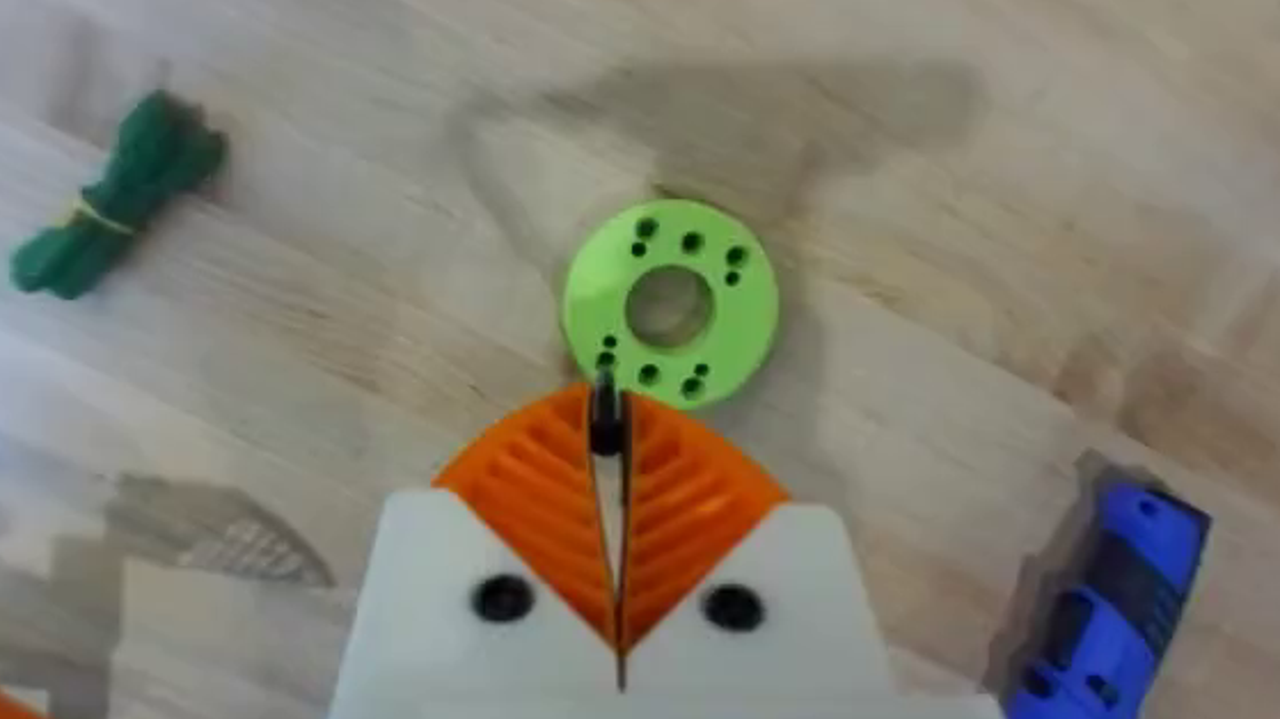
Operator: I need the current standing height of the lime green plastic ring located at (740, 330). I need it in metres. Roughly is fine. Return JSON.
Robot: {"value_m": 0.02}
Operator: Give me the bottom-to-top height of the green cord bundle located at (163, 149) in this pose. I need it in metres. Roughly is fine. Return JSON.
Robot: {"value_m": 0.03}
